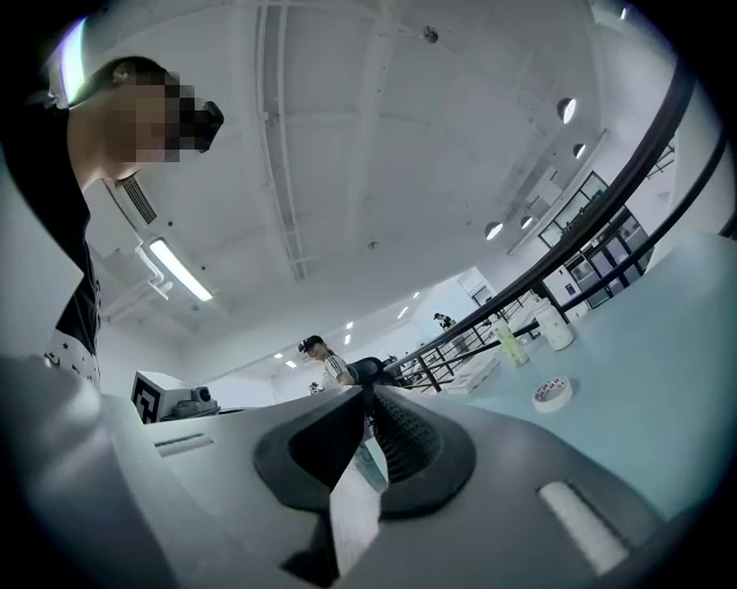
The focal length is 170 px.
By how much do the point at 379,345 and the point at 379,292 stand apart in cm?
251.3

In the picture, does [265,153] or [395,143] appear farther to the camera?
[395,143]

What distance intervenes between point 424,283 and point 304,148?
11.731ft

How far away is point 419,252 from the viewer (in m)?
4.321

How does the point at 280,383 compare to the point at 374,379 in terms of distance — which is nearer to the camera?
the point at 374,379

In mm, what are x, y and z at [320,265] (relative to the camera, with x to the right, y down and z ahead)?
(-1023, -703, 3645)

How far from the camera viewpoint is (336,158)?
2066 mm

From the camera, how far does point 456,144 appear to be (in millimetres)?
2499

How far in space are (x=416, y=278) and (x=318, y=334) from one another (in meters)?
2.562

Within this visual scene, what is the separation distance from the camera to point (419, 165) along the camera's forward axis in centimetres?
268.9

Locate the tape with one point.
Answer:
(553,395)

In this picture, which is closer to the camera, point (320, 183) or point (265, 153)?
point (265, 153)

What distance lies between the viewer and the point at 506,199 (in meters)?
4.463

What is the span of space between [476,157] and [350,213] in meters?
3.110

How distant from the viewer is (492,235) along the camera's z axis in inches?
133.12

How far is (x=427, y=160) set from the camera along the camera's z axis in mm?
2657

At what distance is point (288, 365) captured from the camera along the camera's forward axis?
556.0 cm

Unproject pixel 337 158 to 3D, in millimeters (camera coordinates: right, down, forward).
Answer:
(-431, -1977, 2072)
